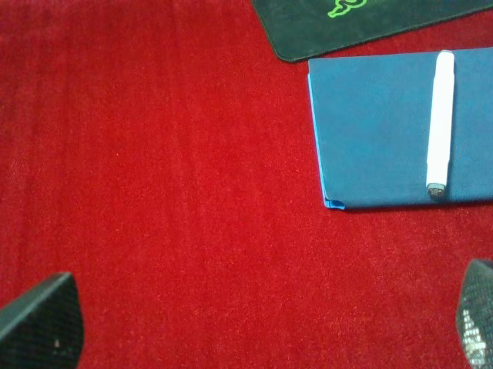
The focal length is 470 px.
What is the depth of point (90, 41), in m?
0.48
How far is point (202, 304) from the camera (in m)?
0.35
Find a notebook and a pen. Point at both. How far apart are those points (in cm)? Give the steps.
Notebook: pixel (377, 131), depth ≈ 40.5 cm
Pen: pixel (441, 124), depth ≈ 39.9 cm
Difference in the image plane ≈ 5.1 cm
Depth difference = 40.5 - 39.9 = 0.6 cm
Distance = √(difference in the image plane² + depth difference²) = √(5.1² + 0.6²) = 5.1 cm
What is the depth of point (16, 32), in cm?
49.3
